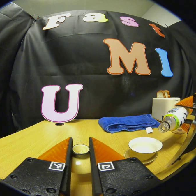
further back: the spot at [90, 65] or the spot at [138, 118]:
spot at [90, 65]
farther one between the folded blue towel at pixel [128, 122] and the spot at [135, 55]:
spot at [135, 55]
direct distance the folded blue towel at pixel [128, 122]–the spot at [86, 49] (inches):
24.2
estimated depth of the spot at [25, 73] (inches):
20.2
